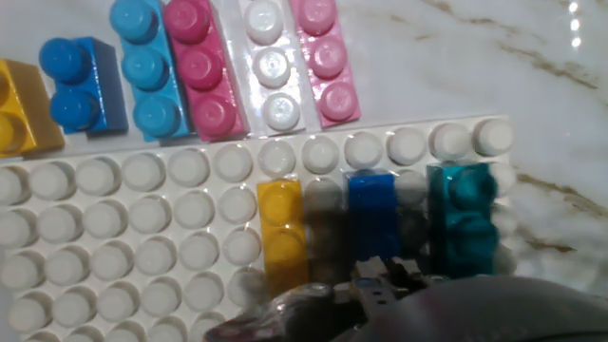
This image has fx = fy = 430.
Camera-to-point (244, 116) range?

Somewhere near 323 mm.

What's the camera depth reading for point (108, 243)?

It's 311 mm away.

Work out how far point (45, 17) is from the camera's viewpoint.

Its depth is about 322 mm.

From the camera, how far is point (186, 283)?

Approximately 319 mm.

Guess how far point (132, 229) is from the lens.

Somewhere near 313 mm.

How far off is point (269, 223) from whoever took this picture?

Maybe 303 mm.

